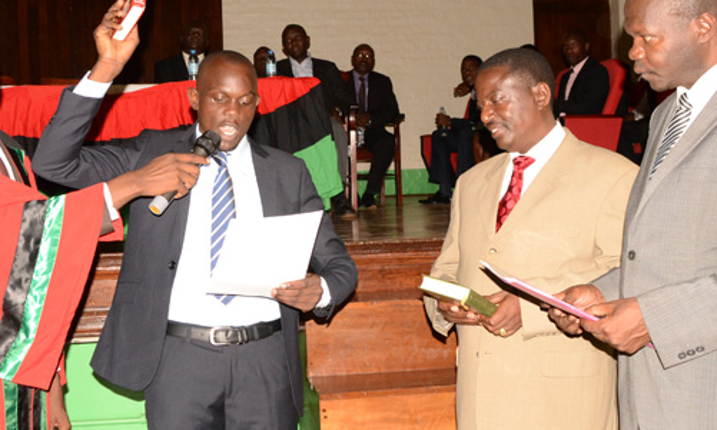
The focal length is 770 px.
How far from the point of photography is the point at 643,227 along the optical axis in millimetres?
1717

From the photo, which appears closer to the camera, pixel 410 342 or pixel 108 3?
pixel 410 342

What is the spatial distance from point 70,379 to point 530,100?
2.24 meters

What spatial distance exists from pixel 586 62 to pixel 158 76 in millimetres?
3901

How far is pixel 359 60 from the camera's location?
795 cm

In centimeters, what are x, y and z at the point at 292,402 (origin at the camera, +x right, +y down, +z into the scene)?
(-19, 54, 222)

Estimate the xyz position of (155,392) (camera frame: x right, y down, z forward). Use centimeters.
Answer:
(-56, 49, 211)

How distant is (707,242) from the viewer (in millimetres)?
1622

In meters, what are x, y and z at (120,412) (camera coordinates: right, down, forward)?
(-1.01, 0.84, 3.28)

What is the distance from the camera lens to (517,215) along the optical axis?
6.87 feet

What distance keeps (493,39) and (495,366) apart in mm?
7714

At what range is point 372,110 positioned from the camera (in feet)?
25.0

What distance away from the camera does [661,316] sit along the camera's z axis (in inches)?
62.9

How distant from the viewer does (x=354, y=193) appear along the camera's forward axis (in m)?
6.38

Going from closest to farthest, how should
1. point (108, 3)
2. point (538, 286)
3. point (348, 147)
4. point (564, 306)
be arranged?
point (564, 306) → point (538, 286) → point (348, 147) → point (108, 3)

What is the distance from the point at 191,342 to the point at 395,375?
1.28 m

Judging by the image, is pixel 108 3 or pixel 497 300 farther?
pixel 108 3

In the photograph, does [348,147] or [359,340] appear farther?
[348,147]

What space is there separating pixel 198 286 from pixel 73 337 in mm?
1308

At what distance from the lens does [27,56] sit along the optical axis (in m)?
8.34

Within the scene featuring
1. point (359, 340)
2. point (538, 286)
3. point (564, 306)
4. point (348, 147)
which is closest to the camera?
point (564, 306)

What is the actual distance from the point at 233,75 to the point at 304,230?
573 millimetres

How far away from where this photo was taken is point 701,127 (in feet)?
5.39
